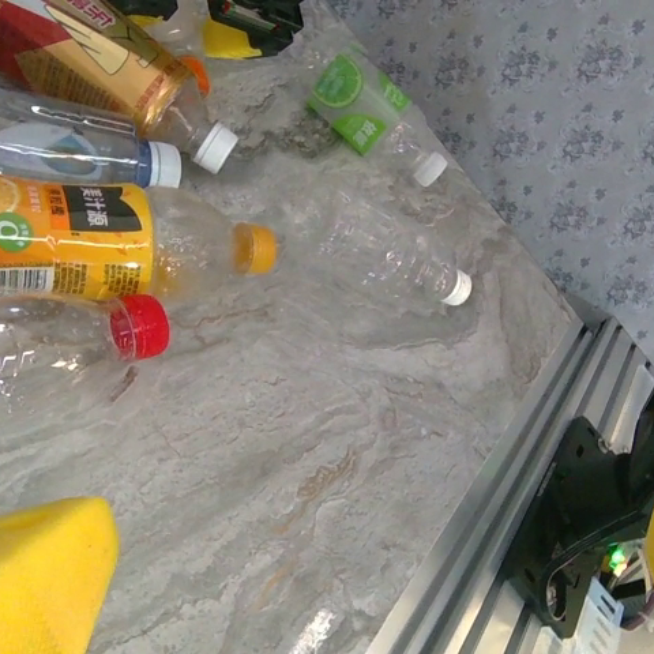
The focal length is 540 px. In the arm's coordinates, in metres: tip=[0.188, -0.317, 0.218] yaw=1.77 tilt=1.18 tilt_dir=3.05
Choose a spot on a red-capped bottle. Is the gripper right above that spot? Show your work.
Red-capped bottle: at (12, 361)
Spot straight below the gripper: (110, 641)
Gap right in the image ≈ -0.077 m
Gap up in the image ≈ 0.104 m
Image right, in the arm's axes = (cos(yaw), sin(yaw)) = (cos(1.77), sin(1.77)) = (-0.198, 0.980)
Image up, in the arm's axes = (-sin(yaw), cos(yaw)) = (-0.980, -0.198)
Move = gap right × image right + gap up × image up = -0.077 × (-0.198, 0.980) + 0.104 × (-0.980, -0.198) = (-0.087, -0.096) m
New position = tip + move = (0.188, -0.317) + (-0.087, -0.096) = (0.101, -0.413) m
Distance to move = √((-0.087)² + (-0.096)²) = 0.130 m
Lined up (within 0.02 m)? 0.130 ≥ 0.02, so no
